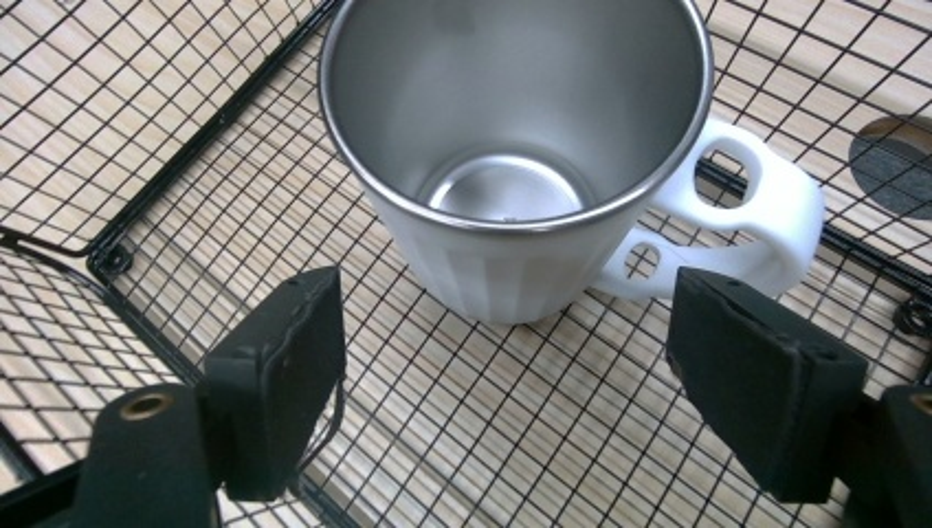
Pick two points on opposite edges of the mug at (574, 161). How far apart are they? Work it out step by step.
Real size ~ 9.6 cm
Edges: (348, 161), (788, 161)
Apparent size = 788 - 348 = 440 px
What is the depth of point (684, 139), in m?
0.097
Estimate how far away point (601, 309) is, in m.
0.195
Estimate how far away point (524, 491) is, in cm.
17.9
